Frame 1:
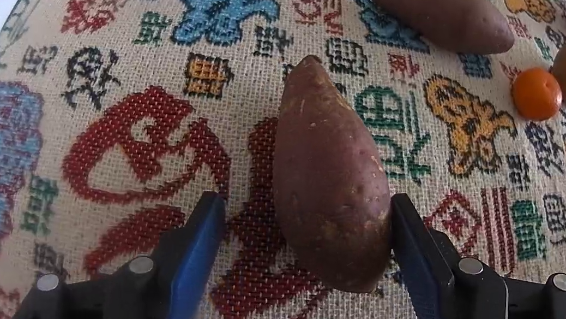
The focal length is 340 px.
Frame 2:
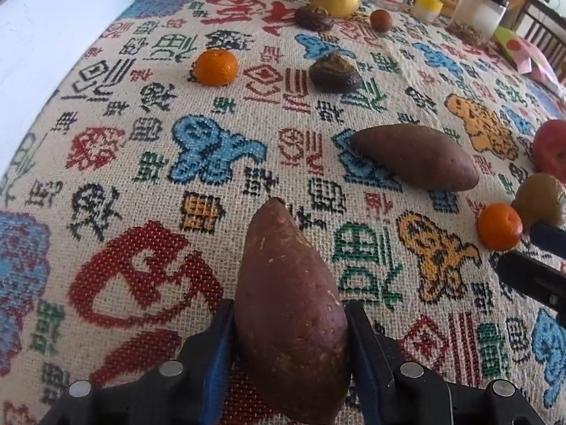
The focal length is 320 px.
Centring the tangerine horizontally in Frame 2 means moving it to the left.
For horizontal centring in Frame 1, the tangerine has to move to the left.
